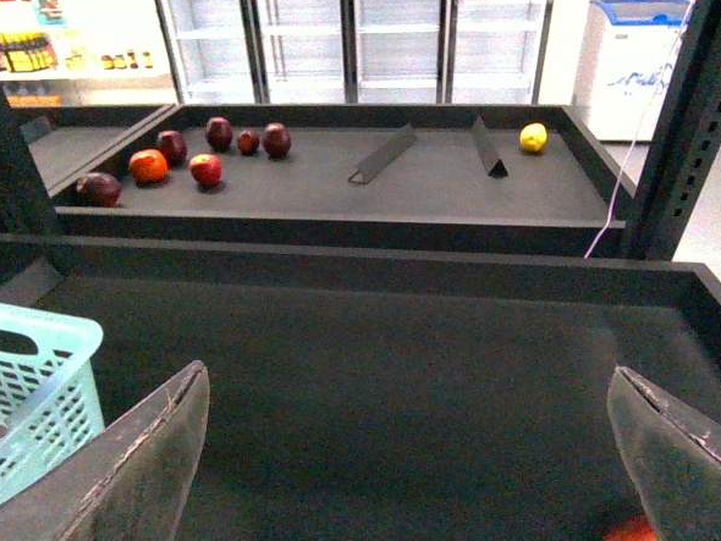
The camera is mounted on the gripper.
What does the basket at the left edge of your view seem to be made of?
It seems to be made of plastic.
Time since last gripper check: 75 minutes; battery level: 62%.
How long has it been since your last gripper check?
75 minutes
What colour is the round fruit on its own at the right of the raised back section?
It is yellow.
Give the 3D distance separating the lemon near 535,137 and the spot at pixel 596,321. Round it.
approximately 27 inches
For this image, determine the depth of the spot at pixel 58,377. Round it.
approximately 16 inches
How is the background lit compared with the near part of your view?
The background is bright and partly washed out, while the near part is much darker.
